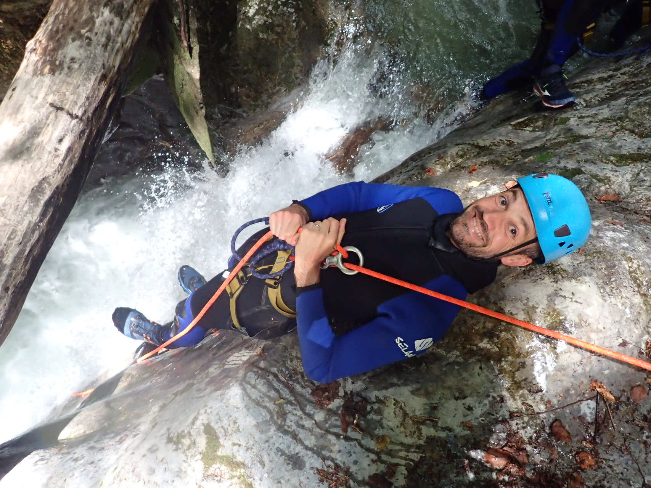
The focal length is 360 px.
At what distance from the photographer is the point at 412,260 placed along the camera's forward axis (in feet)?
8.07

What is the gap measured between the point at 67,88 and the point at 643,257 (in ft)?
14.5

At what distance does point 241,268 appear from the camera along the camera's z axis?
2981 mm

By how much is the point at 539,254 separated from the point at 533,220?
23 centimetres

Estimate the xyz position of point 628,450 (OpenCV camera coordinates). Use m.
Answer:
(1.83, 1.25, 2.12)

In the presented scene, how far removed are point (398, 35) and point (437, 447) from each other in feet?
17.1

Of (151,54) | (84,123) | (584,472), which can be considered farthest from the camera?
(151,54)

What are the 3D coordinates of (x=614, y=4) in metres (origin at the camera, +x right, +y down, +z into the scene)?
(3.33, -2.76, 4.04)

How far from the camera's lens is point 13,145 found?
262 centimetres

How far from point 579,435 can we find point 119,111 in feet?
15.4

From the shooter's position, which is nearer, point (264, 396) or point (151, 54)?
point (264, 396)

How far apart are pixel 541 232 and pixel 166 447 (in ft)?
9.07

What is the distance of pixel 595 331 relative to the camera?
239 centimetres

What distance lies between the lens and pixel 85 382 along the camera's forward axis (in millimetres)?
5357

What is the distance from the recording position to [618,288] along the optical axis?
248 cm

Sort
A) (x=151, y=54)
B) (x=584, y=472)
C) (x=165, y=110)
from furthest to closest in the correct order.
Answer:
(x=165, y=110)
(x=151, y=54)
(x=584, y=472)

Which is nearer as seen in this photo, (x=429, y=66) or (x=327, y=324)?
(x=327, y=324)

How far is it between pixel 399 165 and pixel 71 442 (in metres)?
4.00

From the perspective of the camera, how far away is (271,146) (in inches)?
214

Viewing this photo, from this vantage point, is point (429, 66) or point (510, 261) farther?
point (429, 66)

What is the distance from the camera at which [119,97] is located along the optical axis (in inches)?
124

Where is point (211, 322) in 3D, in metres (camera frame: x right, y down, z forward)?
(-1.08, 0.75, 3.49)

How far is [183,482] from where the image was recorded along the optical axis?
2.24 metres
